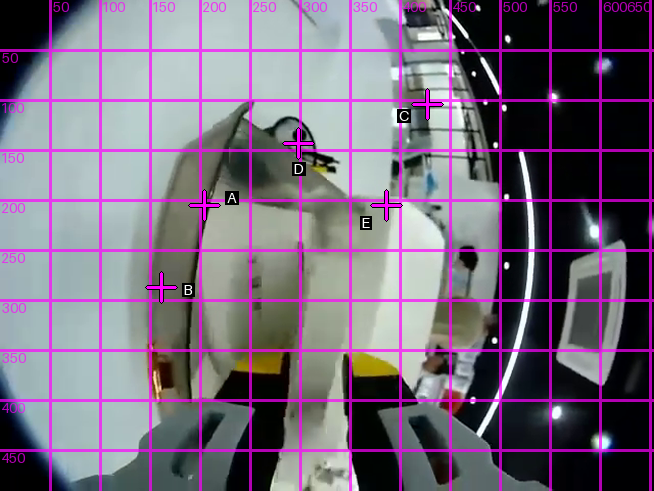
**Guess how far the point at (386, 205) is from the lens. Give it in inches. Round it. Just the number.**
5

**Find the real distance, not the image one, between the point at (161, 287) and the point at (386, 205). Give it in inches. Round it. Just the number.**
5

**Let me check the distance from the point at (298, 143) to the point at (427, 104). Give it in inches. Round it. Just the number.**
216

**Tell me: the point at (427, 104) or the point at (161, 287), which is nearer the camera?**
point at (161, 287)

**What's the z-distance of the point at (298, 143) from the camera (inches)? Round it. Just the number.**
10

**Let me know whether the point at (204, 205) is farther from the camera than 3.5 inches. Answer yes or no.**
no

